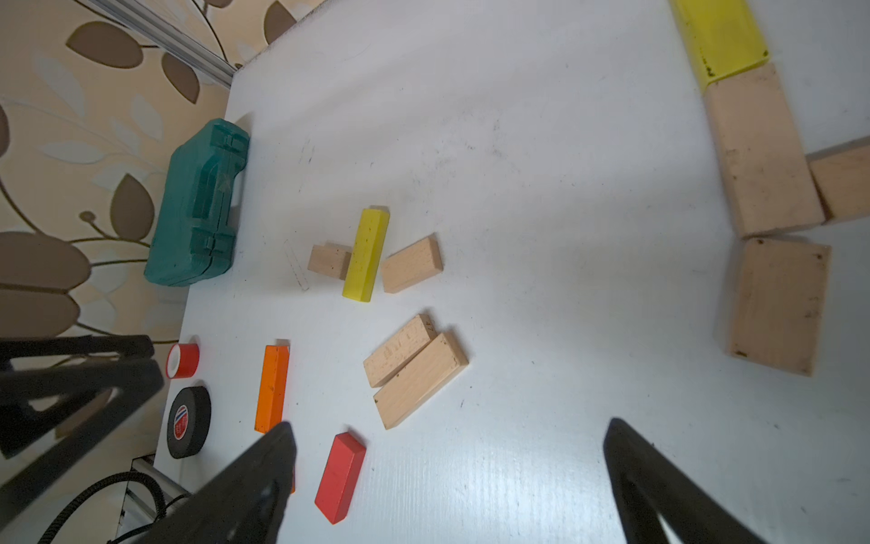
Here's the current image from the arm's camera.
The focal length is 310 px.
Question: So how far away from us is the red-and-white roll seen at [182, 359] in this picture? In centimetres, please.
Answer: 47.2

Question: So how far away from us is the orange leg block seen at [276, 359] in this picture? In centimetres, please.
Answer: 35.7

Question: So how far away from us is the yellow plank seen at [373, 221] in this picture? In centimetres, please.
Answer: 31.8

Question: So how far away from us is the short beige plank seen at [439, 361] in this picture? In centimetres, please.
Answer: 24.3

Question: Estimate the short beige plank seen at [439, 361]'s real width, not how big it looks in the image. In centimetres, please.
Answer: 3.1

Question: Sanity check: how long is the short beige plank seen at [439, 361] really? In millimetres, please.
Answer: 90

